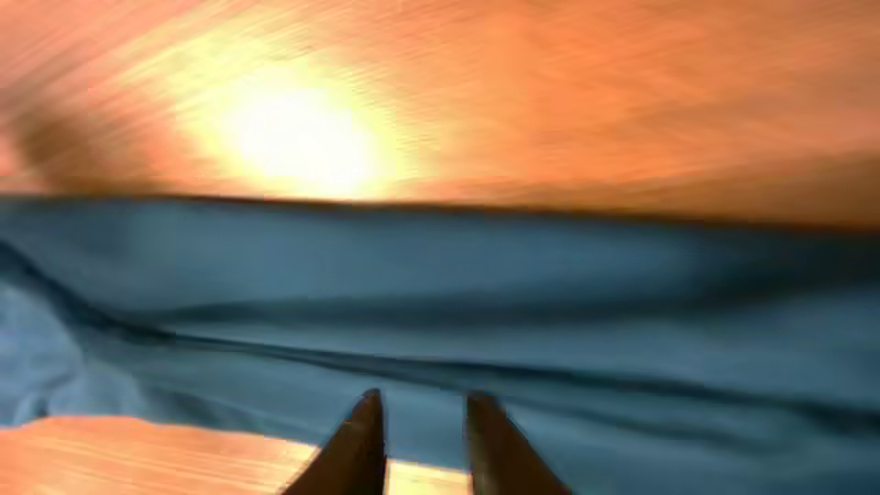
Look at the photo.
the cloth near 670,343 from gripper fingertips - 126 mm
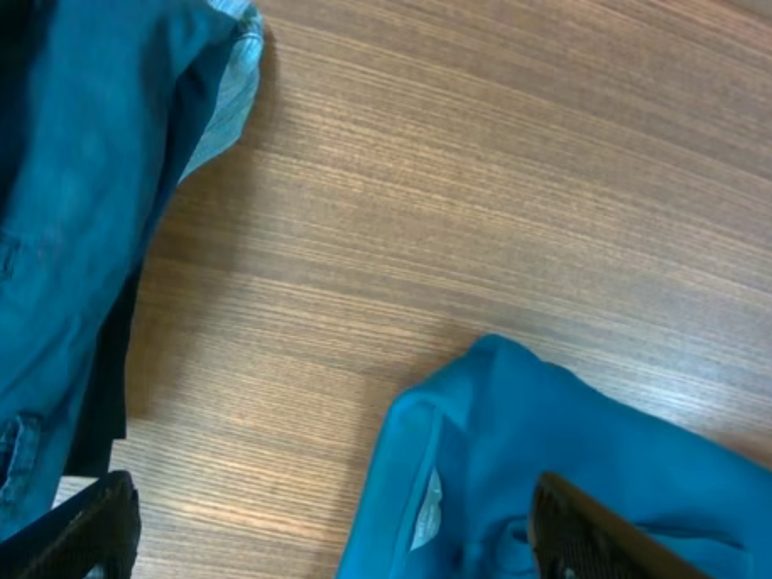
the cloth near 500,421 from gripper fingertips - 227 mm
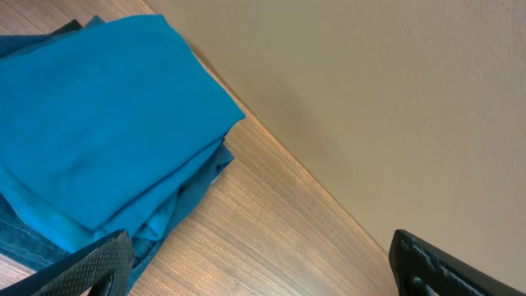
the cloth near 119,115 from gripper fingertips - 220 mm
